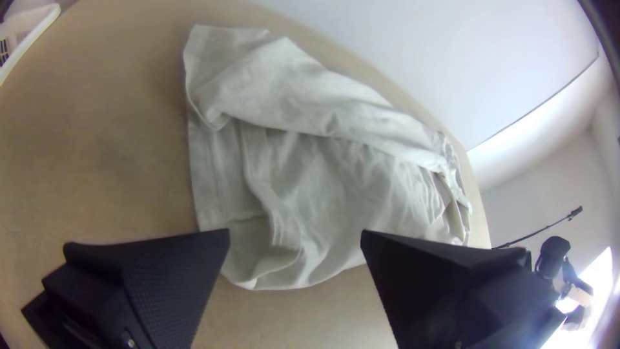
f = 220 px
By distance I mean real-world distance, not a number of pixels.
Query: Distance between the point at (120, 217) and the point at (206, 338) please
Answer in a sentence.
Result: My estimate is 10.0 centimeters.
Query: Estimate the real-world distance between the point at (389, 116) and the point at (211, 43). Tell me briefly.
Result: About 29.2 centimeters.
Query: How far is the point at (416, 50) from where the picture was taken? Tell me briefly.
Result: Somewhere near 48.3 centimeters.
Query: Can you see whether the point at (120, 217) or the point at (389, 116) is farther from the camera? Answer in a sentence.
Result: It's the point at (389, 116).
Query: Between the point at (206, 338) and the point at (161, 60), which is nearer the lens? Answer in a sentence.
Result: The point at (206, 338) is closest.
